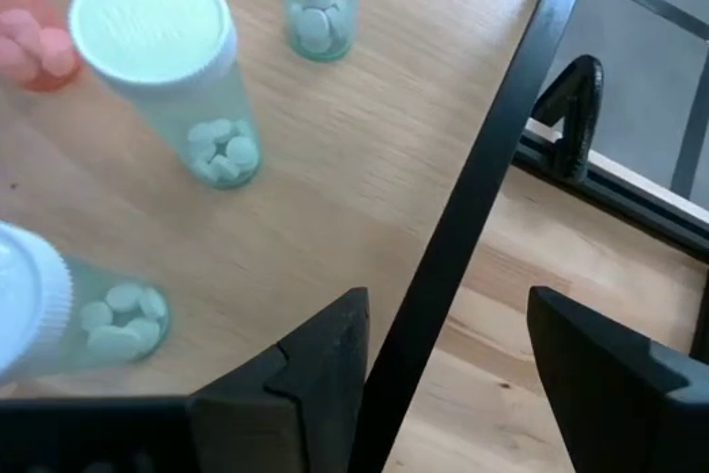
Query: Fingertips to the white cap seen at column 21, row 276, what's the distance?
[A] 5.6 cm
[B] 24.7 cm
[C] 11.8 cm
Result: C
